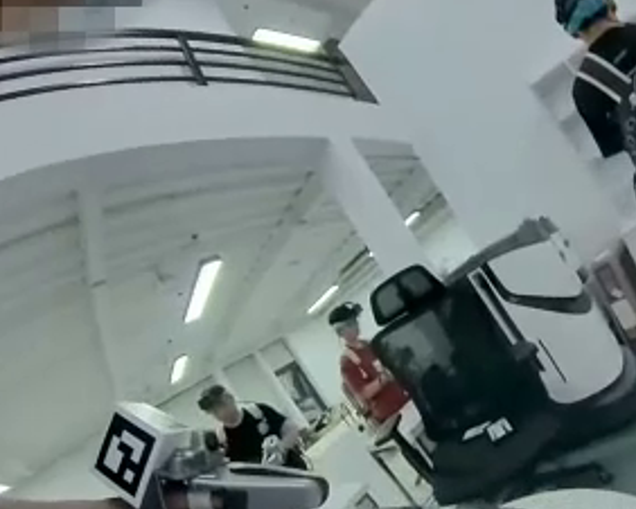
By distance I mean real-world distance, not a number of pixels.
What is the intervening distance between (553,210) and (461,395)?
5.093ft

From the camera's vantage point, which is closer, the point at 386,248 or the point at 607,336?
the point at 607,336

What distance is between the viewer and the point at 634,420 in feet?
3.07

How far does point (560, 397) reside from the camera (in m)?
1.09

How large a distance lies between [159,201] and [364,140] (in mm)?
1471

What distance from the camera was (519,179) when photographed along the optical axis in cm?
215.1

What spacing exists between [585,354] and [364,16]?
3.18 meters

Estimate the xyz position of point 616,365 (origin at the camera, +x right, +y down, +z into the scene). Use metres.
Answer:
(1.267, 0.447, 1.038)

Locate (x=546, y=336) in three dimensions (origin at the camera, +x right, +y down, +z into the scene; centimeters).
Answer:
(92.8, 31.8, 116.2)

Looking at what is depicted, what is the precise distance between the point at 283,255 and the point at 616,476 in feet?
12.08

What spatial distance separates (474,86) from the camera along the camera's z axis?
7.416ft

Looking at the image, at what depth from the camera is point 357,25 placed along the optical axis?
2948 mm

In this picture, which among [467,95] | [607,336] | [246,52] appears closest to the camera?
[607,336]

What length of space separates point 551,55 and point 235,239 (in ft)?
9.63

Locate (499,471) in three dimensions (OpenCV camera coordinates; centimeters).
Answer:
(52.6, 67.5, 81.1)

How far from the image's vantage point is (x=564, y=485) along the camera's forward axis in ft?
2.94

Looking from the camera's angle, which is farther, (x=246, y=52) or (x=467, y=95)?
(x=246, y=52)

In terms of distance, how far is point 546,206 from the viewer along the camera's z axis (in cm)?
203.0

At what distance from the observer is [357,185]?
231.1 cm

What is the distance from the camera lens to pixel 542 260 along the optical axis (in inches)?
48.87

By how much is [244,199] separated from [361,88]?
56.67 inches

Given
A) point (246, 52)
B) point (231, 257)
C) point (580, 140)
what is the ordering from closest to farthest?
point (580, 140) → point (246, 52) → point (231, 257)

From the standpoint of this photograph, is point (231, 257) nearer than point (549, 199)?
No
